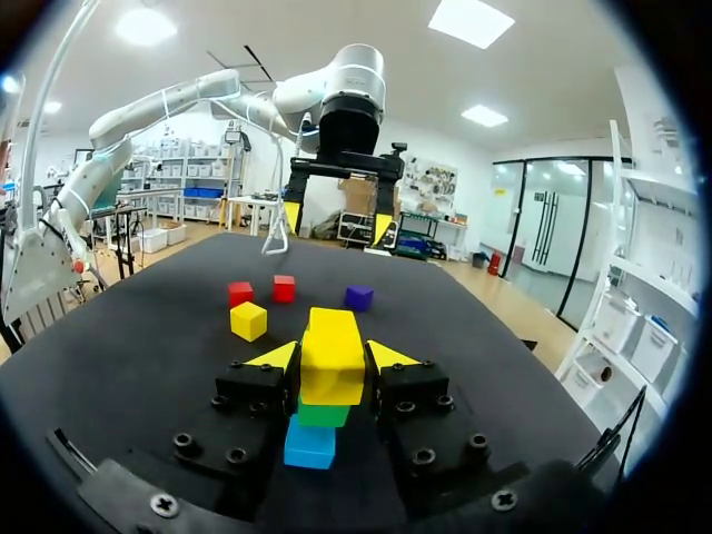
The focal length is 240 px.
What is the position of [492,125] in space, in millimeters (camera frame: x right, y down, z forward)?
(2623, -2300, 2935)

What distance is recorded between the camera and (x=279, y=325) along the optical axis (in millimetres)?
276

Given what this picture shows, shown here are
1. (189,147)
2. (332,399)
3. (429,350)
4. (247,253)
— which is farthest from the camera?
(189,147)

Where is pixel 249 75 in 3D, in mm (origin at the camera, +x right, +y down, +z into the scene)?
(-1385, -2821, 2595)

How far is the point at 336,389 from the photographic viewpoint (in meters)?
0.099

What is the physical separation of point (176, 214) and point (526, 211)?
6.216 m

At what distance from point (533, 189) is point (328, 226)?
385.4 centimetres

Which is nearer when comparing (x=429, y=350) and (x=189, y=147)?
(x=429, y=350)

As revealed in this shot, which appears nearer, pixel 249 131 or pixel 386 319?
pixel 386 319

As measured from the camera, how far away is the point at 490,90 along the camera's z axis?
2.050 meters

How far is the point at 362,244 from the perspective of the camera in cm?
377.7

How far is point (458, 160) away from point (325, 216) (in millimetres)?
2940

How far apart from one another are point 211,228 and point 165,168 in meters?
2.092

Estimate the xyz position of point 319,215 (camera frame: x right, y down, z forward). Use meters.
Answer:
(-0.369, -0.793, 4.262)

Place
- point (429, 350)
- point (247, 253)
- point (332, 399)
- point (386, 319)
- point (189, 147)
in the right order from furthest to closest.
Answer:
point (189, 147) → point (247, 253) → point (386, 319) → point (429, 350) → point (332, 399)

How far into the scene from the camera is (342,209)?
4.253 meters

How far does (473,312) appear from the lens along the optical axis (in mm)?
391

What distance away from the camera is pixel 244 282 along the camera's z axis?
373 millimetres

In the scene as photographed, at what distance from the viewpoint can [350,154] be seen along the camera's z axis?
26.9 cm

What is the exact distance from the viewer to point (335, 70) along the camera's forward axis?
0.288 metres

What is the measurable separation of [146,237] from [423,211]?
4.518 meters

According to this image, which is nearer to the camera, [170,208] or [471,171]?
[170,208]

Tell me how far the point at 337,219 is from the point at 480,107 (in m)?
3.138
